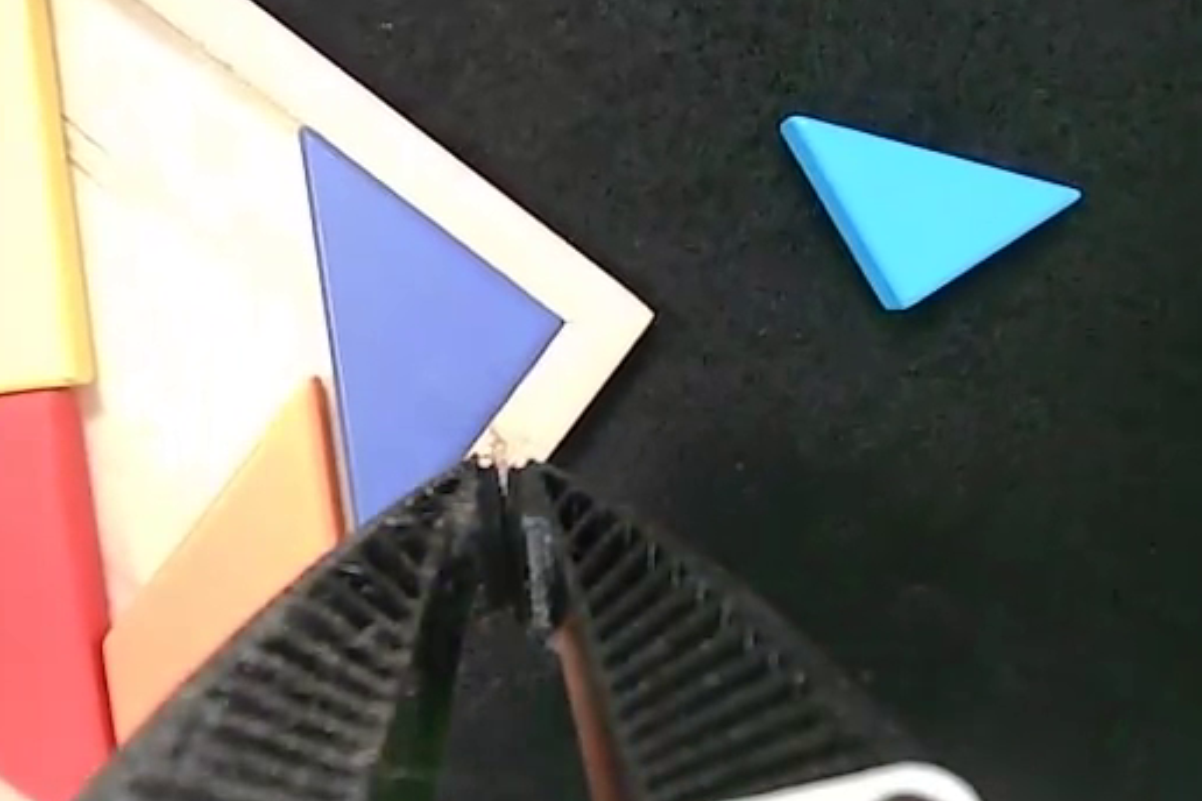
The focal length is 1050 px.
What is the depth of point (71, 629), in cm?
14.9
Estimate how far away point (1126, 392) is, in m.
0.17
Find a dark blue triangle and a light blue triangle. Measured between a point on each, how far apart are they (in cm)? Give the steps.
Dark blue triangle: pixel (415, 320), depth ≈ 15.4 cm
Light blue triangle: pixel (928, 208), depth ≈ 15.9 cm
Offset across the image ≈ 7.8 cm
Depth offset = 15.9 − 15.4 = 0.5 cm
Total distance = √(offset across the image² + depth offset²) = √(7.8² + 0.5²) = 7.8 cm
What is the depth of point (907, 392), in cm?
16.6
